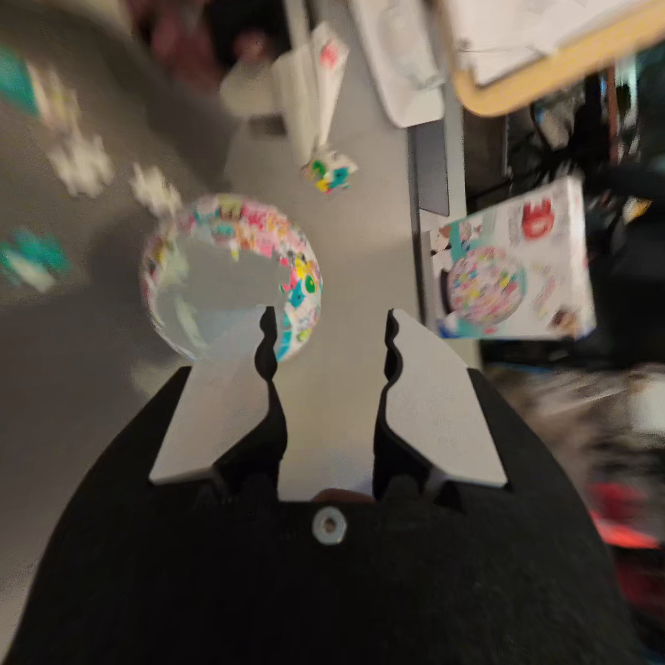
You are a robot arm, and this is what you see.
Operator: How far is the point at 7,390 from me, looking through this camera? A rough figure will do. Tell me briefly.
Robot: The range from the camera to the point at 7,390 is 19 cm.
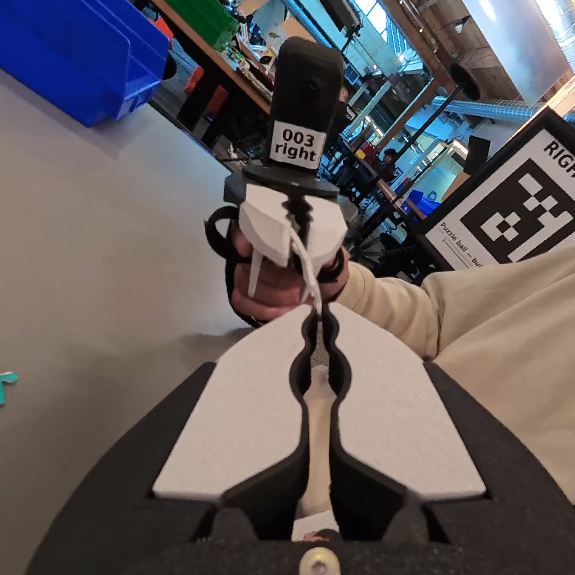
Operator: How far is the point at 537,306 from me, looking through this camera? A rough figure will do. Tell me briefly.
Robot: The range from the camera to the point at 537,306 is 34 cm.
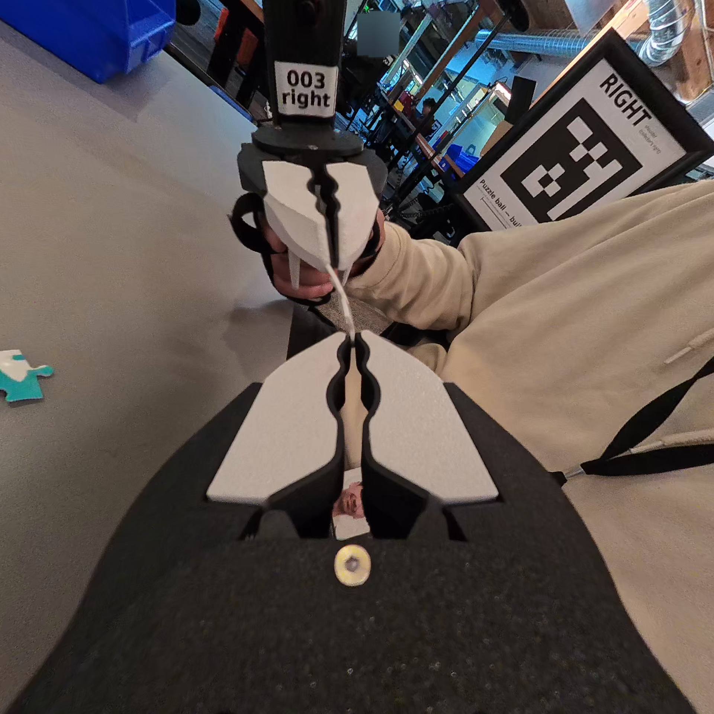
Operator: How far is the point at 278,664 from me, looking through this camera? A rough figure will do. Tell me briefly.
Robot: The range from the camera to the point at 278,664 is 4 cm.
